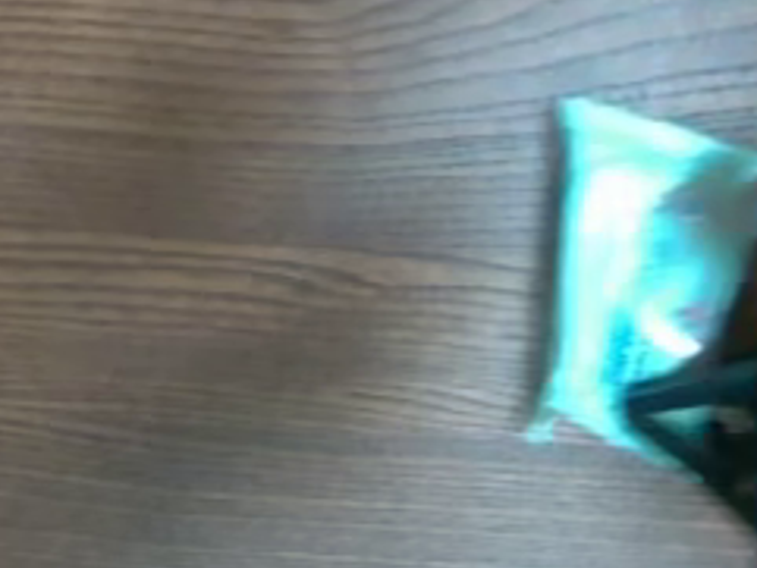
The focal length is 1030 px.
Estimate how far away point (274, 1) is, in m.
0.400
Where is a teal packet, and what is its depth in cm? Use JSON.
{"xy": [664, 196], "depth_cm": 40.5}
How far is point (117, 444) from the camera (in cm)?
39.6
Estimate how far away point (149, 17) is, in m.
0.398
